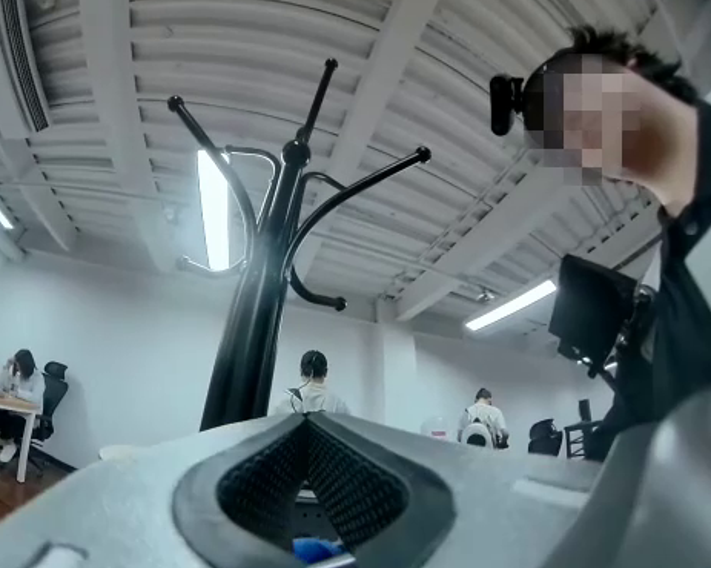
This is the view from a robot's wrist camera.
how much farther is the point at 513,326 compared to the pole at 255,323

Depth difference is 406 cm.

how much farther is the point at 180,246 compared to the point at 499,235

Depth difference is 35 cm.

how much farther is the point at 469,315 compared to the point at 487,123

Depth difference is 242 cm.

how much farther is the point at 389,274 compared to the point at 284,114

Depth difference is 165 cm.

Let me check the distance from the point at 469,315 to the pole at 255,323.

Somewhere around 428 cm.

